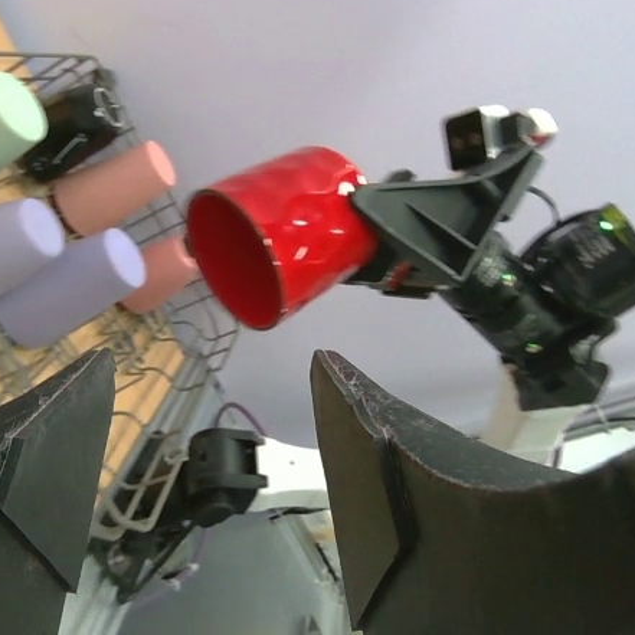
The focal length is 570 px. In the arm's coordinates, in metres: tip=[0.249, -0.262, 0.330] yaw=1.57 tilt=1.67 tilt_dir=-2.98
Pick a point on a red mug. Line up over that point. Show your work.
Red mug: pixel (277, 232)
Going straight down, the gripper lands: left of the image
Error right in the image: about 0.058 m
Error up in the image: about 0.138 m
Image right, in the arm's axes = (cos(yaw), sin(yaw)) = (cos(1.57), sin(1.57)) = (0.001, 1.000)
Image up, in the arm's axes = (-sin(yaw), cos(yaw)) = (-1.000, 0.001)
Move = error right * image right + error up * image up = 0.058 * (0.001, 1.000) + 0.138 * (-1.000, 0.001) = (-0.138, 0.058) m
Target = tip + move = (0.249, -0.262) + (-0.138, 0.058) = (0.111, -0.204) m
Distance to move = sqrt((-0.138)^2 + 0.058^2) = 0.150 m
Lined up to begin with (within 0.02 m)? 0.150 >= 0.02, so no
